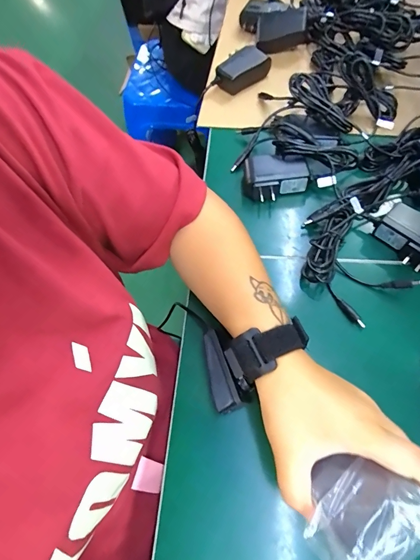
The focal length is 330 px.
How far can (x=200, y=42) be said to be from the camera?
758 millimetres

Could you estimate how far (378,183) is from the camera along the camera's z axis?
14.61 inches

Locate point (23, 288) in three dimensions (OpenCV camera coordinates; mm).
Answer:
(-107, 5, 193)

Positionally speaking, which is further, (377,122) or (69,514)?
(377,122)

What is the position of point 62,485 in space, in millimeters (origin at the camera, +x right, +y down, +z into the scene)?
(-91, 126, 205)

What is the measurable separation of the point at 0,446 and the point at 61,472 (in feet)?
0.143

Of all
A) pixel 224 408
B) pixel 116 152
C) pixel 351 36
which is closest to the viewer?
pixel 116 152

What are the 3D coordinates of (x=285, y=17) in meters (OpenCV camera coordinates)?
(0.107, -0.369, 0.471)

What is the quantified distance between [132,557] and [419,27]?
695 millimetres

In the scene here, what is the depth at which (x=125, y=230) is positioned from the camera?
0.270m

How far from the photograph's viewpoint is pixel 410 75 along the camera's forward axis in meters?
0.424

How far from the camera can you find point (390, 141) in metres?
0.403

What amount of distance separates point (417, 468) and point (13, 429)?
236 mm

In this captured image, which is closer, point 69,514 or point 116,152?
point 69,514

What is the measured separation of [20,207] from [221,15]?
2.473 feet

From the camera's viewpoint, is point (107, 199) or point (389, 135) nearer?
point (107, 199)

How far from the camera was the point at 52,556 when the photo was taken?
0.198 meters

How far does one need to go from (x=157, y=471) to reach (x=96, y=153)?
0.309m

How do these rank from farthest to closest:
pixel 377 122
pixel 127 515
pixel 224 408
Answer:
pixel 377 122 → pixel 127 515 → pixel 224 408

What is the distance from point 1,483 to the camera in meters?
0.178

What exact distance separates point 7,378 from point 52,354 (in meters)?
0.028

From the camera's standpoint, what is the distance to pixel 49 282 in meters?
0.205

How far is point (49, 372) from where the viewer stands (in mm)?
210
